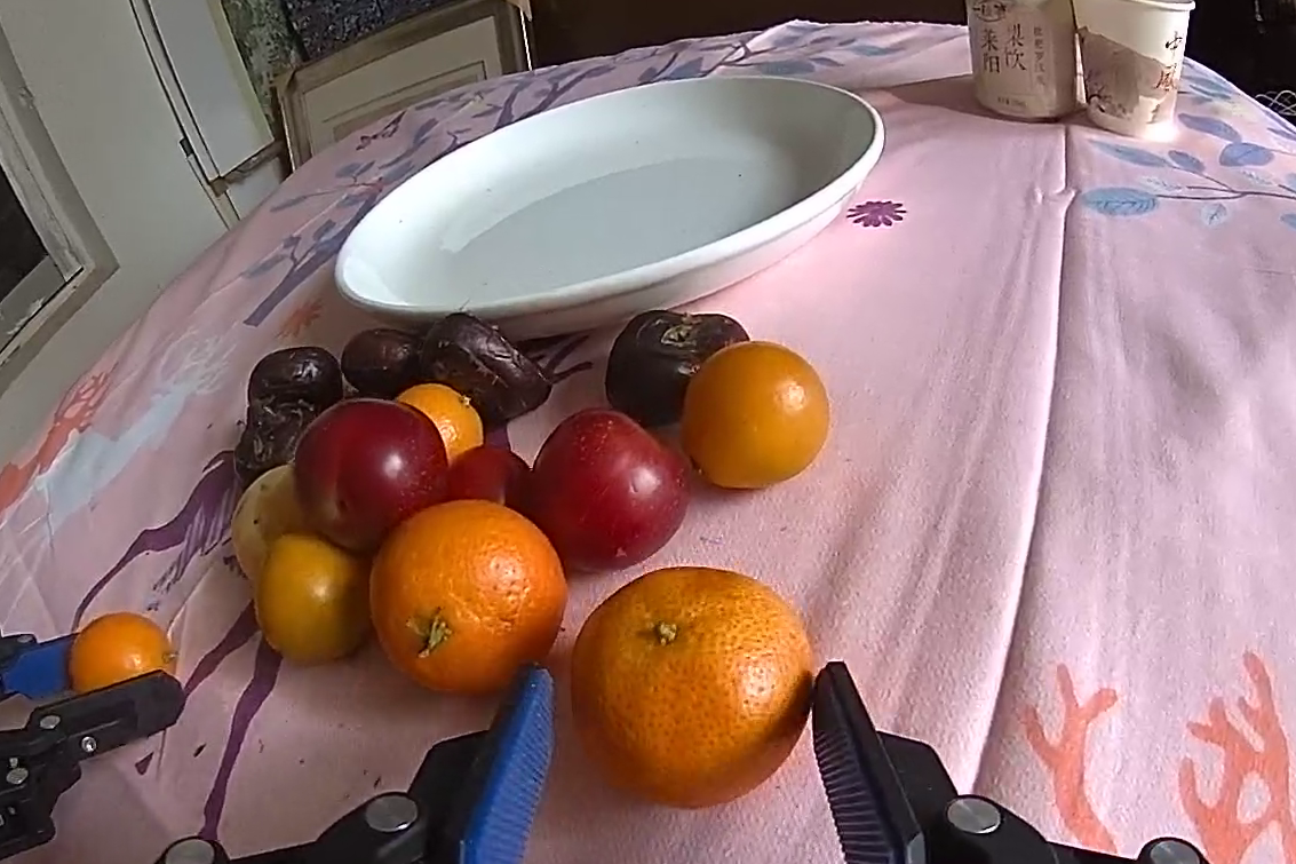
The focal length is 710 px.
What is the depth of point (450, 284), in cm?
29.6
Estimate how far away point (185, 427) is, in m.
0.301
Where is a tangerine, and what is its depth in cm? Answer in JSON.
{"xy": [692, 686], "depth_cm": 11.1}
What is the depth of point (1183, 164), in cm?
25.4
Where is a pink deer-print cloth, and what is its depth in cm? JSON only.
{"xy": [1195, 411], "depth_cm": 16.4}
